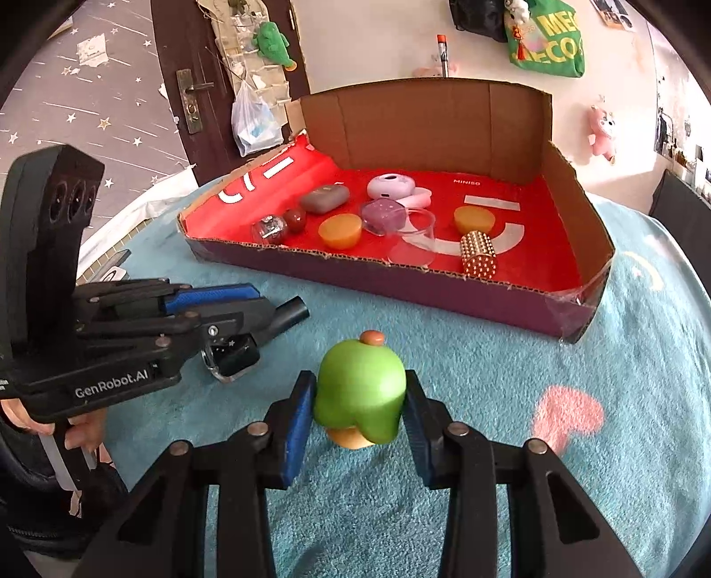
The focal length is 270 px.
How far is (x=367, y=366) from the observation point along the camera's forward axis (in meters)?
0.099

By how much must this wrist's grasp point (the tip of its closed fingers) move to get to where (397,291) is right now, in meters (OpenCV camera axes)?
(0.025, -0.047, 0.042)

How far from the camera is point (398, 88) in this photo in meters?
0.265

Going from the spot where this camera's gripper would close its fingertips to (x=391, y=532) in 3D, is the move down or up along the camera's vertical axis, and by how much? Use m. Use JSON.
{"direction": "down", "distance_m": 0.060}

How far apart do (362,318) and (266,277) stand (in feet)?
0.332

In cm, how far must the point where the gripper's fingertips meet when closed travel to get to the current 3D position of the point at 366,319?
5.5

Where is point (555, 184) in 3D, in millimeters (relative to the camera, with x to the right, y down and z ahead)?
(195, -122, 193)

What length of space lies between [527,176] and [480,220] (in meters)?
0.165

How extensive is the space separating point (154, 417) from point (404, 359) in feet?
0.574

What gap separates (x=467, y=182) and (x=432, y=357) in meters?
0.267

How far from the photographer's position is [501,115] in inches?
9.18

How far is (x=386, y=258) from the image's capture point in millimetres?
213

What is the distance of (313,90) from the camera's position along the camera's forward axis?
1.073 metres

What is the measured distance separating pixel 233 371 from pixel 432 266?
15.7 cm

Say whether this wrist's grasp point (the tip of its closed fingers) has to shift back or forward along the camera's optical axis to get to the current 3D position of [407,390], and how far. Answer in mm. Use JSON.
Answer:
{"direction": "back", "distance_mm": 26}

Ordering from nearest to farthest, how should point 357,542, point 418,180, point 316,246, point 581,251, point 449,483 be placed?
point 449,483 < point 357,542 < point 581,251 < point 316,246 < point 418,180

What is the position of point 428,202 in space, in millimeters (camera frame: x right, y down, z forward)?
(73, -108, 255)

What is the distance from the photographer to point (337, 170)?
1.289 feet

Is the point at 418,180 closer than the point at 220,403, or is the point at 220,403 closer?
the point at 220,403

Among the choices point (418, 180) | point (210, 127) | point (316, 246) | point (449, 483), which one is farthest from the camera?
point (210, 127)

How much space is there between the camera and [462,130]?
27.4 cm

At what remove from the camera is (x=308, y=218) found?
282mm

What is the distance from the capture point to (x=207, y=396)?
5.91 inches

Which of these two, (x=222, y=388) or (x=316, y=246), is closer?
(x=222, y=388)

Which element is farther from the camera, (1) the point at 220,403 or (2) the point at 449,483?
(1) the point at 220,403

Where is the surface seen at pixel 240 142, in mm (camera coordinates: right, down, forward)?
(-423, -606, 796)

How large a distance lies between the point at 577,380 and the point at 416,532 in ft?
0.395
